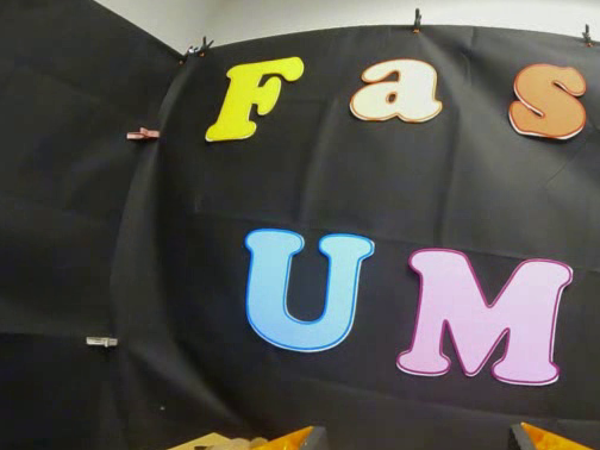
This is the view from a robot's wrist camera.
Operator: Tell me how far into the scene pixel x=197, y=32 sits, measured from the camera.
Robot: It's 153.3 centimeters away.
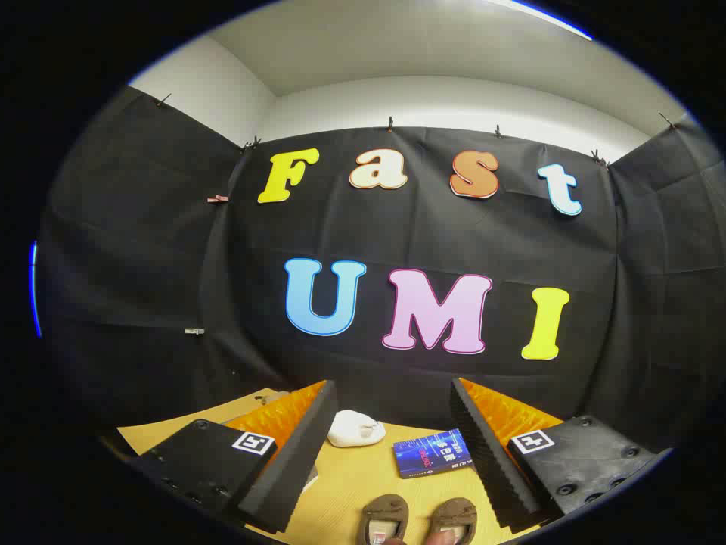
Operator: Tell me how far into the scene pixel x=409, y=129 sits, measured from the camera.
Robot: It's 94.7 centimeters away.
